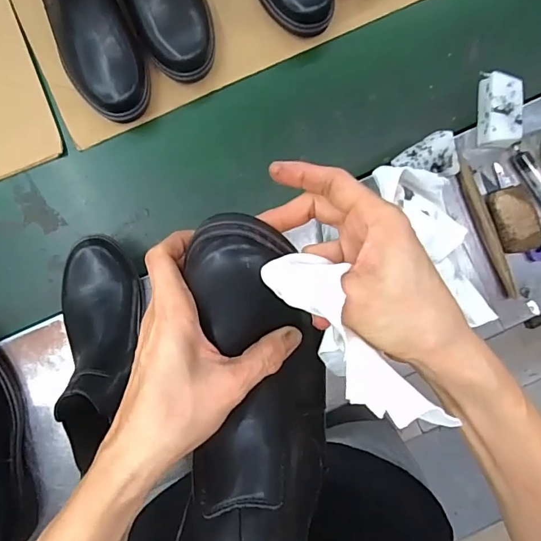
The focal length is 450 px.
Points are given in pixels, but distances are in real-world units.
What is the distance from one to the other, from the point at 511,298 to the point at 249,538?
0.440m

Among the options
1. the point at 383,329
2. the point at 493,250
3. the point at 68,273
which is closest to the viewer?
the point at 383,329

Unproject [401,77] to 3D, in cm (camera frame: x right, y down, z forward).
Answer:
(16.4, -24.3, 56.8)

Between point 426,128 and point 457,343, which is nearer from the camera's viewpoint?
point 457,343

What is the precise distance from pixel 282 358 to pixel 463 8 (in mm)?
544

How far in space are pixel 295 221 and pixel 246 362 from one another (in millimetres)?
90

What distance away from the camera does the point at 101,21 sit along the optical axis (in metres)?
0.475

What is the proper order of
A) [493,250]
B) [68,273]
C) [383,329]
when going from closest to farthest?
[383,329], [68,273], [493,250]

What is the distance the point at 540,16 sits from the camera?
22.77 inches

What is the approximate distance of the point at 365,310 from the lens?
0.228 m

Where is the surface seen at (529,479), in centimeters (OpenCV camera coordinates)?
(14.1, 11.4, 26.3)

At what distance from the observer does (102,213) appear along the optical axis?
538 millimetres

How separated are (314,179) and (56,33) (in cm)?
42.3

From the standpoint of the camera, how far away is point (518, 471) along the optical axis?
0.862 feet

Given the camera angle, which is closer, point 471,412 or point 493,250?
point 471,412

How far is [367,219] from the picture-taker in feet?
0.799

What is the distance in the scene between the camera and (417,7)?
22.47 inches

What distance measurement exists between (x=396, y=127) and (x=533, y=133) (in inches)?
6.25

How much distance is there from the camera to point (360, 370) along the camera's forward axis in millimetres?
232

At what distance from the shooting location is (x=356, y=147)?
0.554 metres

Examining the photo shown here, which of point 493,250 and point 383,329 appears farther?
point 493,250

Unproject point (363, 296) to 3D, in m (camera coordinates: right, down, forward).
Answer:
(0.046, 0.013, 0.228)

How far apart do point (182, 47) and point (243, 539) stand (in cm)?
49.2
